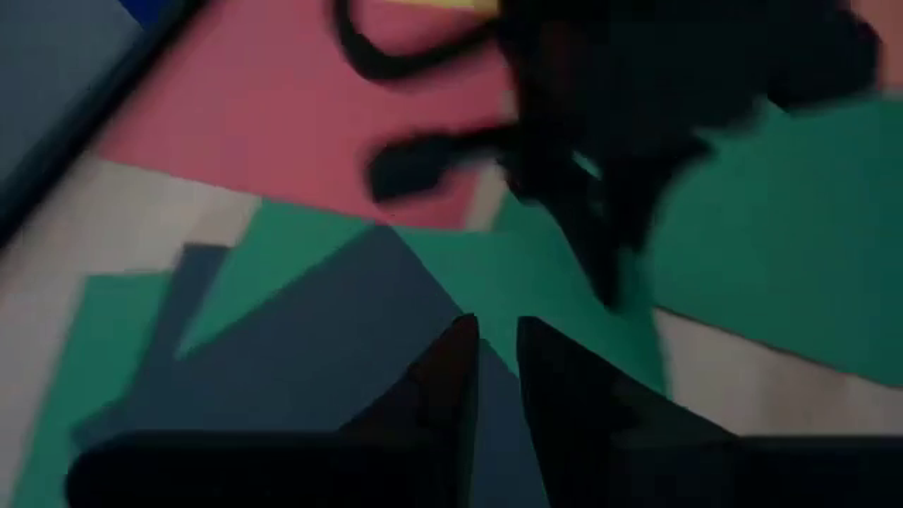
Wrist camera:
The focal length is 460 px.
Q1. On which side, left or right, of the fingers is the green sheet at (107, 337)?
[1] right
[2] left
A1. [2]

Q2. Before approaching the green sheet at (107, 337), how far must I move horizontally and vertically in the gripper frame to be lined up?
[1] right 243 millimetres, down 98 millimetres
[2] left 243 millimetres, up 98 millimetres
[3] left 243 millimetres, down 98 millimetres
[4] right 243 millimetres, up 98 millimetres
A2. [3]

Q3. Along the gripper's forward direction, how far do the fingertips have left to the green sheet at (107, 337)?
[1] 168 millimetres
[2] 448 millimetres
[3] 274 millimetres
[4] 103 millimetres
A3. [1]

